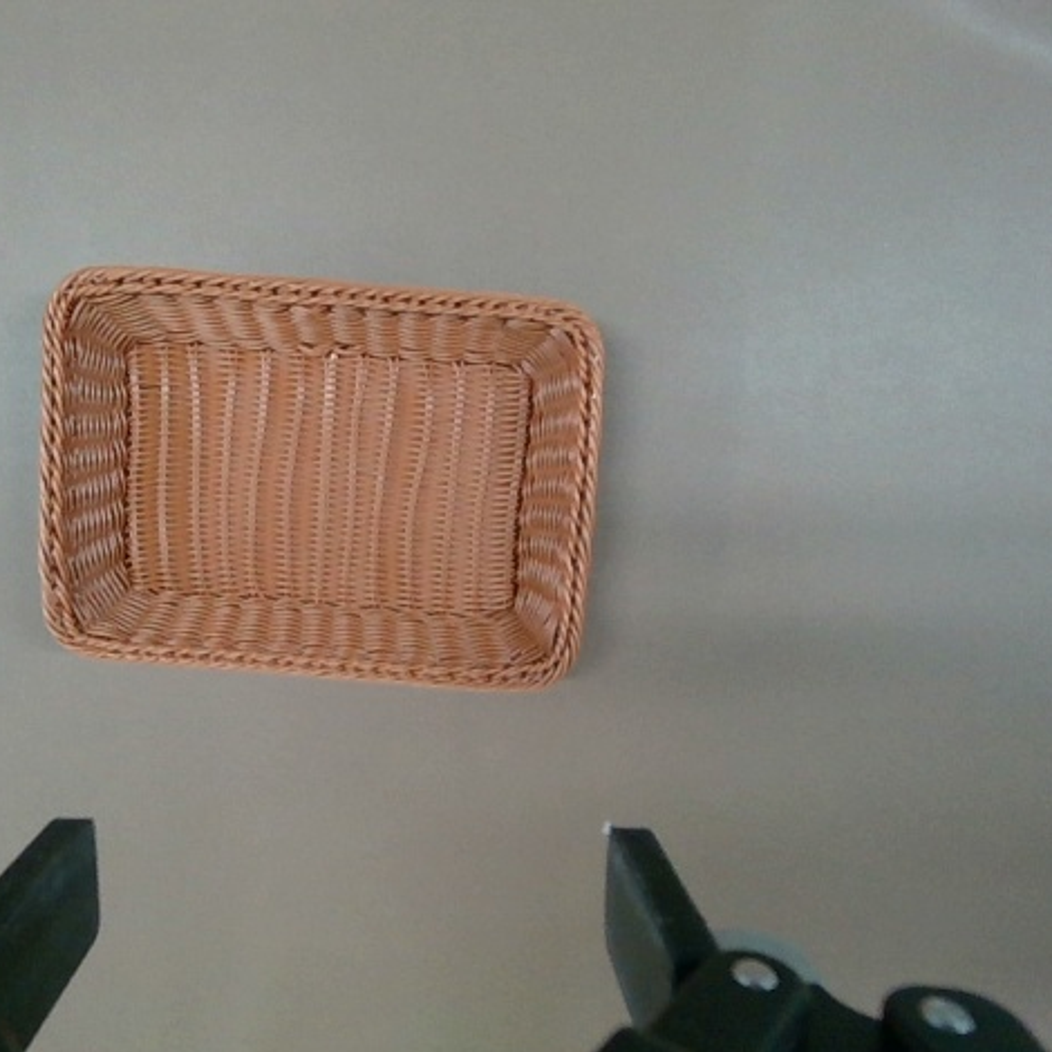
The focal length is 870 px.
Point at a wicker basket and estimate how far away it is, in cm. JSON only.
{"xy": [307, 475], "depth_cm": 59.5}
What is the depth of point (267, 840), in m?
0.62
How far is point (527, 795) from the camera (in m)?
0.62
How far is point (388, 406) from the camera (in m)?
0.59
